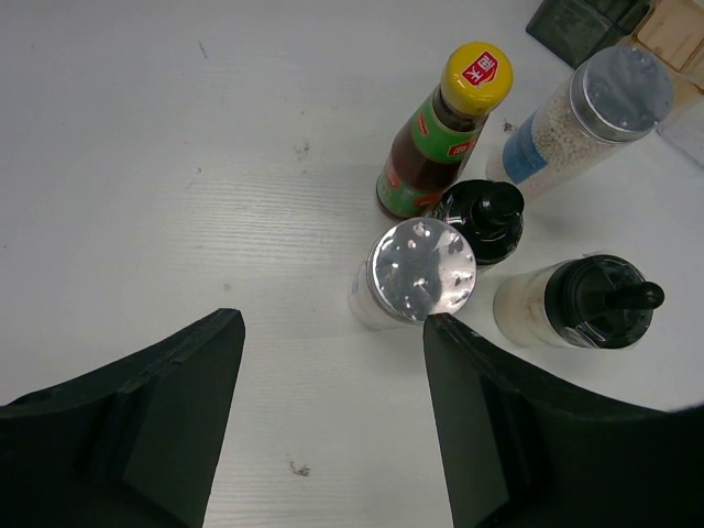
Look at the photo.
how far away is point column 612, row 135 from the camera in this shot
Report lengths in inches. Leave out the unit.
10.0
please estimate depth for point column 388, row 68
Report lengths in inches. Leave out the unit.
15.9
distance from camera to point column 129, row 345? Report lengths in inches. Leave out the unit.
13.8
